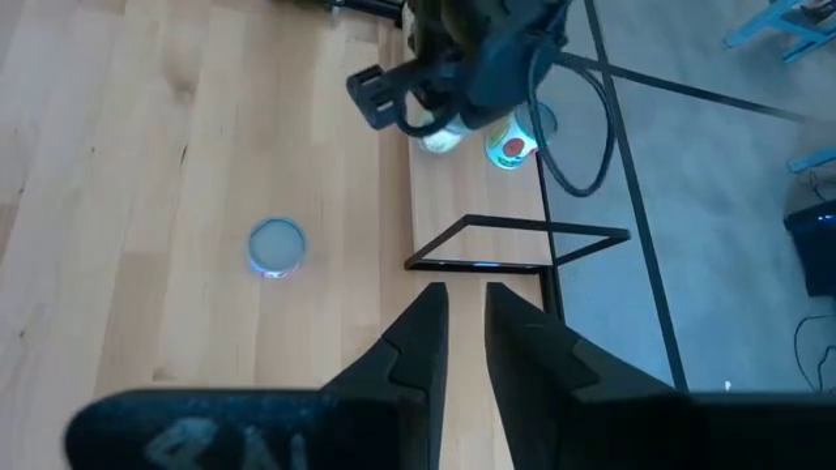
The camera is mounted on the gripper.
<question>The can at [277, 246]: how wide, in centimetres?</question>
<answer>6.2 cm.</answer>
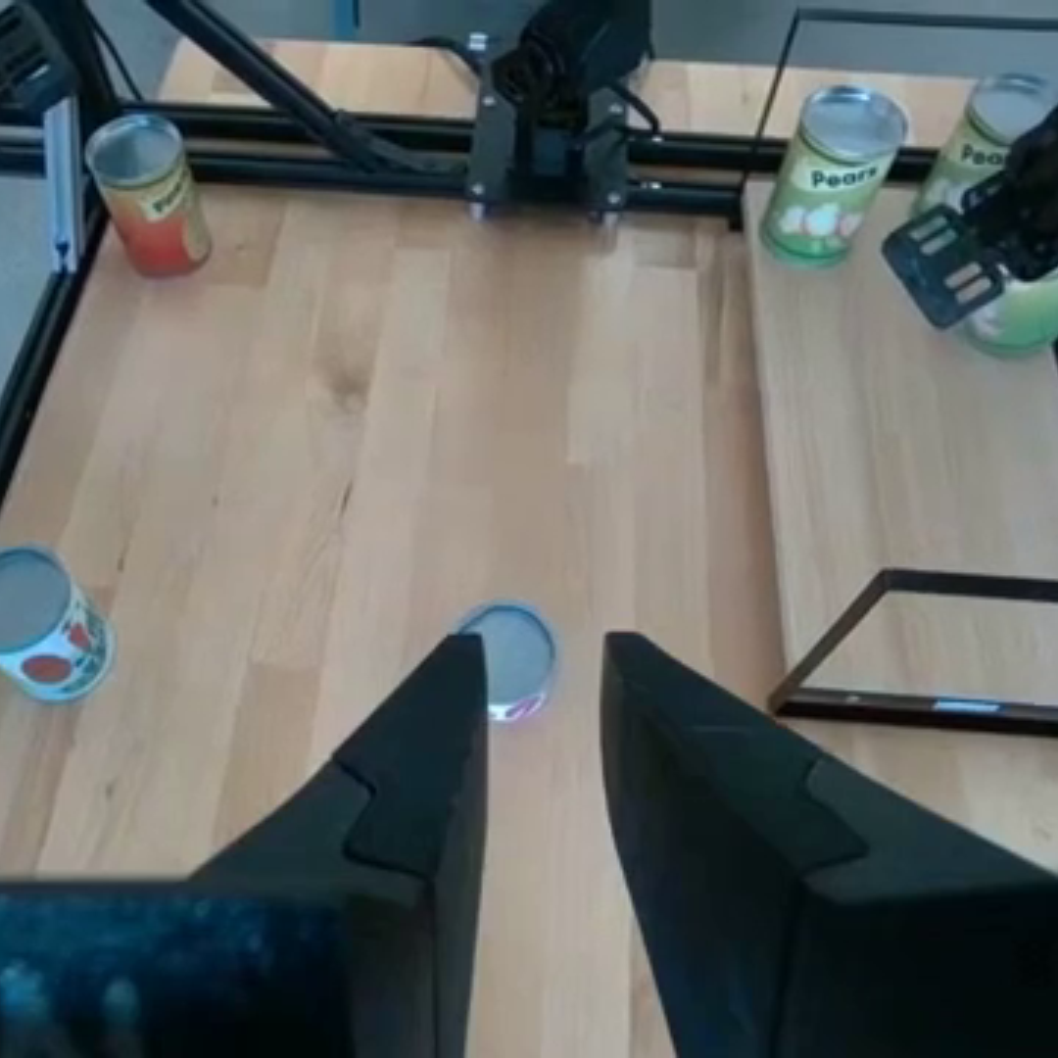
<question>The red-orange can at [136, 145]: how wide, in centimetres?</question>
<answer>6.4 cm.</answer>
